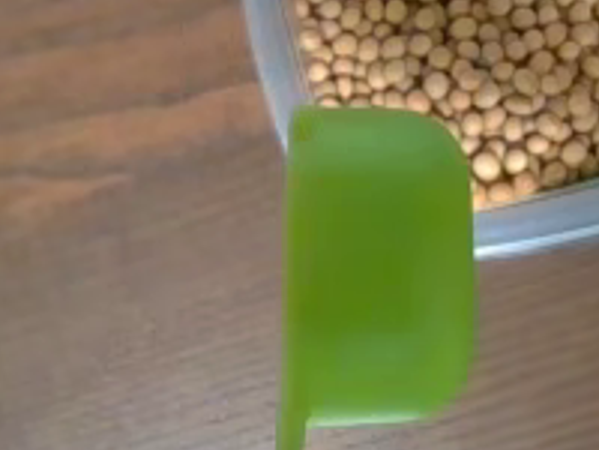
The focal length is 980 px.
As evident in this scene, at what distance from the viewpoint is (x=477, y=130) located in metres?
0.257

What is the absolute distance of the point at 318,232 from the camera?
105 millimetres

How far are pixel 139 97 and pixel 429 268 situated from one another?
0.230m

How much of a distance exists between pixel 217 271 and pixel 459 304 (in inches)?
8.39

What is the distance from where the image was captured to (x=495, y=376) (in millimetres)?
310

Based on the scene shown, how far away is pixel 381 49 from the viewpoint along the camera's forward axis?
0.862 ft

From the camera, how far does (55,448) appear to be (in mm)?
311

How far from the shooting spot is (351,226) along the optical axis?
0.105 meters

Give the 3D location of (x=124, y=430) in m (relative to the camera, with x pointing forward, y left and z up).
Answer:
(0.311, 0.057, -0.066)

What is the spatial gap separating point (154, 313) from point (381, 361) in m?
0.217

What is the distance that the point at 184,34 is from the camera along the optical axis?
1.059 feet

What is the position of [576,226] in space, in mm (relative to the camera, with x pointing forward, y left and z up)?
(244, -69, -1)

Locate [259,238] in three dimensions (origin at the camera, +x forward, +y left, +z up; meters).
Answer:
(0.316, 0.013, -0.005)

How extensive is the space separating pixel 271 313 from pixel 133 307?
0.045m

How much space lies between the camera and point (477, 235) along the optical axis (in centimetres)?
24.3

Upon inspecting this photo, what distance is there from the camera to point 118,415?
0.312 meters

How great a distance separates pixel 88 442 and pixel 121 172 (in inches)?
3.48
